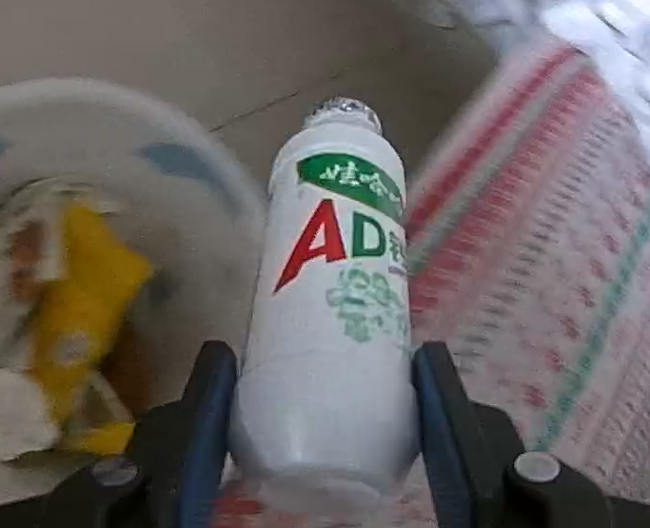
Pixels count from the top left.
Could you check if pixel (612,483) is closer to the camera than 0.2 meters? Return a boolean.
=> false
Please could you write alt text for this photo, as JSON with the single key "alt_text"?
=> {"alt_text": "A robot gripper's dark fingers on either side of a white drink bottle marked AD, with a pale bin on the left and patterned fabric on the right."}
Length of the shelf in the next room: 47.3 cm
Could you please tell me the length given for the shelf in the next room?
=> The length given for the shelf in the next room is 47.3 cm.
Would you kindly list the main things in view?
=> In view are a white bottle with red and green lettering, two dark gripper fingers, a pale round container with rubbish-like items and a yellow wrapper in it, a patterned striped fabric, and a tiled floor.
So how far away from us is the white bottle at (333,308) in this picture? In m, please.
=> 0.107
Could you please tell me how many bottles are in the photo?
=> There is one bottle in the photo.
